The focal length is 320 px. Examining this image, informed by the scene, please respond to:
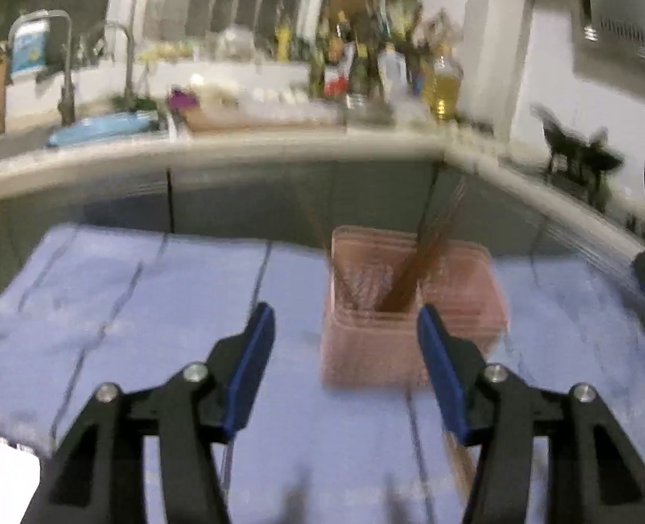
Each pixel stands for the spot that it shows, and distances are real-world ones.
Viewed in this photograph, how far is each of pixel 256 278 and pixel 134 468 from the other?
13.91 inches

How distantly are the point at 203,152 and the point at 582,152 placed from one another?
36.66 inches

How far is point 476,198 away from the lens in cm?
80.2

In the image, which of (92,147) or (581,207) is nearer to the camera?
(92,147)

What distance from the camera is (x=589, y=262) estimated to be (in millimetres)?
536

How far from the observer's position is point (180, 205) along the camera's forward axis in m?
0.580

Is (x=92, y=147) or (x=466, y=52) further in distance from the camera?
(x=466, y=52)

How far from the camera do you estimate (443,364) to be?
88mm

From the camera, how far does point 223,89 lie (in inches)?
33.32

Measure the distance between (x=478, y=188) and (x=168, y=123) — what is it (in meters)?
0.818

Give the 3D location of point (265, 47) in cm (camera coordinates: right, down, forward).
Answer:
(-23.0, -79.5, 98.4)

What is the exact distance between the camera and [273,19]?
1.062m

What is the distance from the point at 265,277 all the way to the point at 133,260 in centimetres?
19.0

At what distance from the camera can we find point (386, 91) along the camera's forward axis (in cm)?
98.8

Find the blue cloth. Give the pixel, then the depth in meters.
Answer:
(133, 303), 0.326 meters

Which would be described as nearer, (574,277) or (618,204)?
(574,277)

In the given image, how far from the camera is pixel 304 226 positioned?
759 millimetres

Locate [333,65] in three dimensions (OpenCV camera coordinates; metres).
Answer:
(0.033, -0.769, 1.080)

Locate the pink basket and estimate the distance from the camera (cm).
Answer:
[391,350], 25.0 cm
